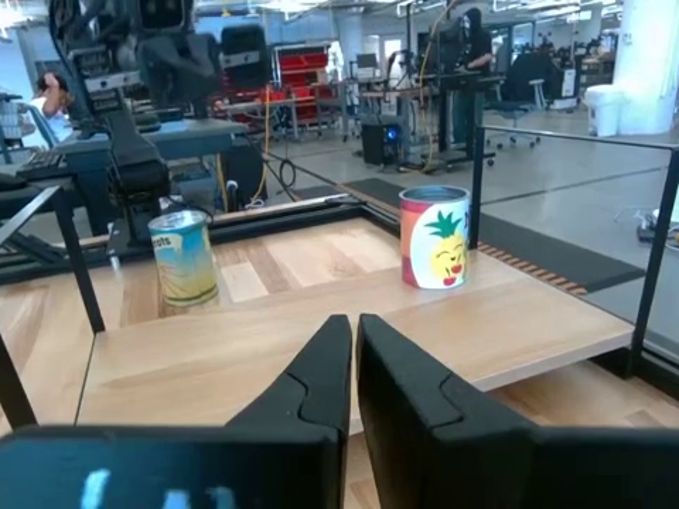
How far from the spot at pixel (302,75) is the spot at pixel (584,279) in metres?
approx 2.65 meters

How far do you reckon the spot at pixel (532,24) is from the spot at pixel (405,41) in metres?
1.14 meters or so.

If I'm looking through this camera, how far away is the spot at pixel (553,118) in metres?
About 4.15 meters from the camera.

depth from camera for the spot at pixel (488,266)
Give it in metres.
Looks like 0.47 meters.

Please estimate how far the spot at pixel (378,388) lies from the spot at pixel (488,266). Give it in metres.
Somewhere around 0.41 meters.

how far away is the spot at pixel (302,75) from the camera in this shot
Give it in metres.
Roughly 3.75 meters.

So how far away from us is the spot at pixel (378,388) in this picture in metres?
I'd estimate 0.08 meters.

depth of the spot at pixel (584,279)
Give it in metres.
Close to 2.20 meters.

